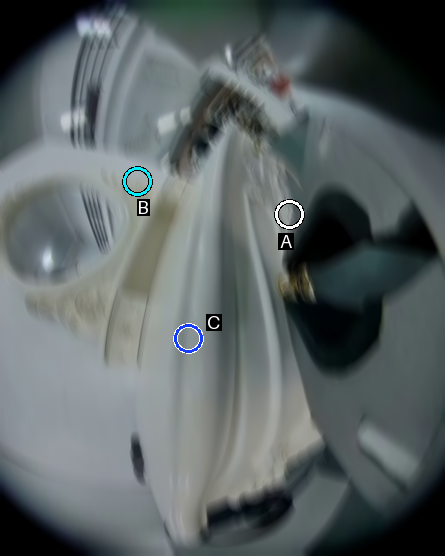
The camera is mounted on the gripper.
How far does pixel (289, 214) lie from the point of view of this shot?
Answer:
24.1 cm
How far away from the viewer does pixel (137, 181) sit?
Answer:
48.4 cm
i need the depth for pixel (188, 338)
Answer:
5.0 cm
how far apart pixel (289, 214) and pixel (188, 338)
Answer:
29.8 cm
